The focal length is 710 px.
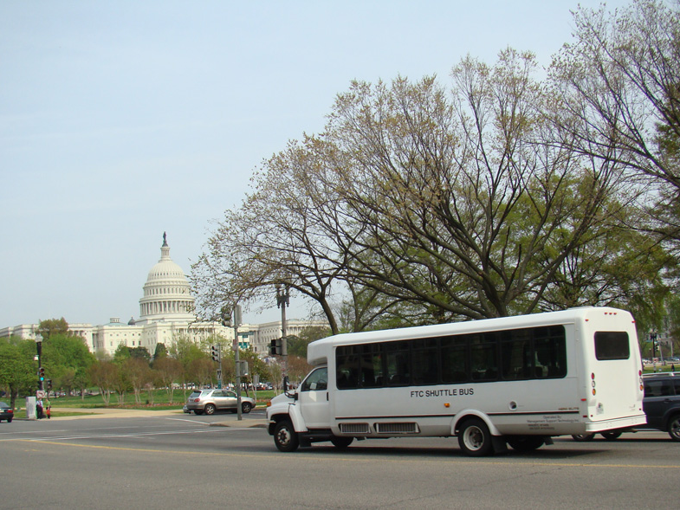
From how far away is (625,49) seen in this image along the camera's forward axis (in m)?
22.5

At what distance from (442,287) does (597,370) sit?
19.9m

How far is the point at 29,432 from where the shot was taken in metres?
31.0

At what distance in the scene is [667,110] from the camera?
22115mm

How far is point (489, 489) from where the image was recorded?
922 cm

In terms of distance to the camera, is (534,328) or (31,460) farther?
(31,460)

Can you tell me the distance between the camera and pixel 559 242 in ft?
117

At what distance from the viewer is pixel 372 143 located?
2601 cm

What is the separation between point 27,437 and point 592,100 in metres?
23.8

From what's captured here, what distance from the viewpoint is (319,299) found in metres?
32.4

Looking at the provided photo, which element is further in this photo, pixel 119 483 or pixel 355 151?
pixel 355 151

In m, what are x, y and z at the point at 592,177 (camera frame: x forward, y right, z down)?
(26.58, 9.35, -2.86)

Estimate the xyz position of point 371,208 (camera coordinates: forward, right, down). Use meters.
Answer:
(26.43, 1.15, -1.73)

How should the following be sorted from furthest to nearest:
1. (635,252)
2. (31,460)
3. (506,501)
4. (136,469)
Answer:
(635,252)
(31,460)
(136,469)
(506,501)

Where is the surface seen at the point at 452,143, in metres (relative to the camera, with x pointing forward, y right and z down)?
(26.36, 4.15, -4.12)

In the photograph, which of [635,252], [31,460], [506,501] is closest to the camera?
[506,501]

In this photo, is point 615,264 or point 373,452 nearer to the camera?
point 373,452

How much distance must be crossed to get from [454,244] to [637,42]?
1593 cm

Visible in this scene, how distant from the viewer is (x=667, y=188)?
24231 millimetres

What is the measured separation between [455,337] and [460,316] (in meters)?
27.1

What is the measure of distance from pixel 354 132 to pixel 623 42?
9537mm

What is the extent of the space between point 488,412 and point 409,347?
227 centimetres

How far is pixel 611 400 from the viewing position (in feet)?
42.0
